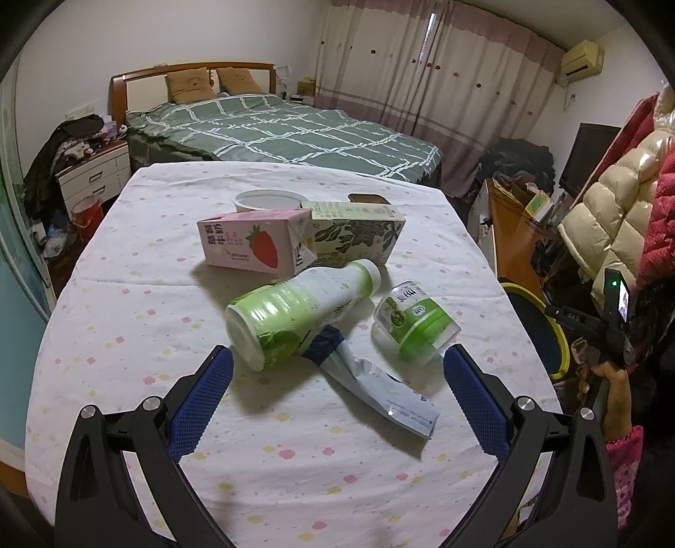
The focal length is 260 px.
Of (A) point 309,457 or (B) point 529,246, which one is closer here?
(A) point 309,457

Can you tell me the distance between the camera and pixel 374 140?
161.4 centimetres

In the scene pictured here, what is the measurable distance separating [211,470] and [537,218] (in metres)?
1.995

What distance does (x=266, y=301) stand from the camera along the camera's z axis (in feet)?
0.593

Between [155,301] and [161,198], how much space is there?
22.3 centimetres

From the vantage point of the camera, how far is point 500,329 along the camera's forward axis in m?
0.291

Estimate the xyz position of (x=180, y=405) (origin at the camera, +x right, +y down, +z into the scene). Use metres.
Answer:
(-0.051, 0.042, 0.067)

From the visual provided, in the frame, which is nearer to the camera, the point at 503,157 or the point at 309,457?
the point at 309,457

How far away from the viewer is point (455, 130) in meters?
2.415

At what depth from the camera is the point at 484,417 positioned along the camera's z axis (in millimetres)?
69

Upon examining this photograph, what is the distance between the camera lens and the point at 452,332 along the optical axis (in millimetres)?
213

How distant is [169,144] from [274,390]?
1.511 metres

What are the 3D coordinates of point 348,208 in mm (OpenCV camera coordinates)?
(15, -75, 273)

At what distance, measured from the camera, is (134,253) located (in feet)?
0.825

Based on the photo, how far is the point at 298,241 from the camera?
0.211 m

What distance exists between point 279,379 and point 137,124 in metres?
2.131

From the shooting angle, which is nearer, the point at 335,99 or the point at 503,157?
the point at 503,157

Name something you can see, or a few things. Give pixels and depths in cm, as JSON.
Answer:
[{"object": "worktop", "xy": [126, 304], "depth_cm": 20.2}, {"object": "green bottle", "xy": [295, 312], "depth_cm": 18.3}]
